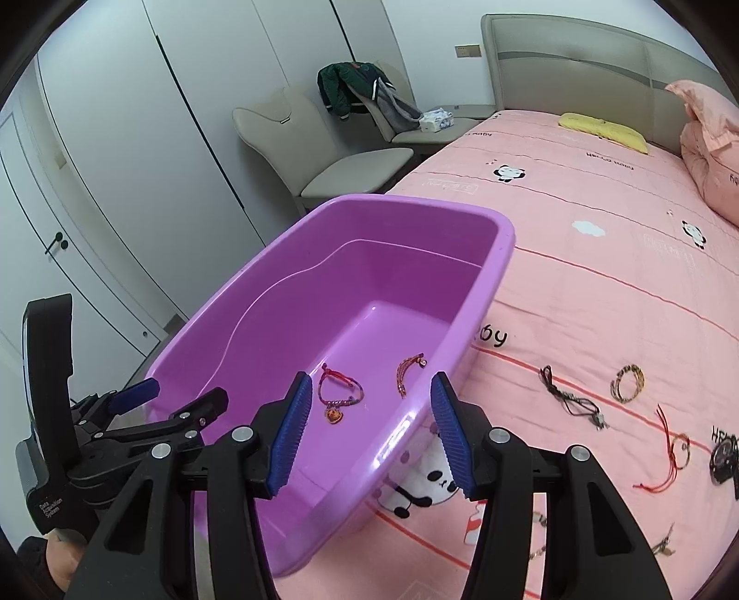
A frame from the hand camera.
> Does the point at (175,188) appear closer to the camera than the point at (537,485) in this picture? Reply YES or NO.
NO
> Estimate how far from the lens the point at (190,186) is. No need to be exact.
roughly 35 in
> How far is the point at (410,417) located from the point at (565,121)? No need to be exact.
roughly 59 in
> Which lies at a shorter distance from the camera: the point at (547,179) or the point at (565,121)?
the point at (547,179)
